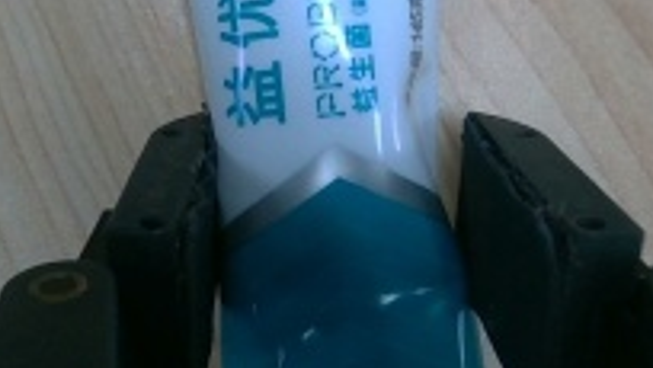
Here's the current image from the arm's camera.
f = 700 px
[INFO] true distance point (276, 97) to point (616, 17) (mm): 63
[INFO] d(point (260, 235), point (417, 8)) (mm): 34
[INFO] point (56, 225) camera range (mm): 108
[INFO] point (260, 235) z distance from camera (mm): 84
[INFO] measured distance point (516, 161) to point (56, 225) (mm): 70
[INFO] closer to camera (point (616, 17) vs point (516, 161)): point (516, 161)
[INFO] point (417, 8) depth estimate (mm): 85
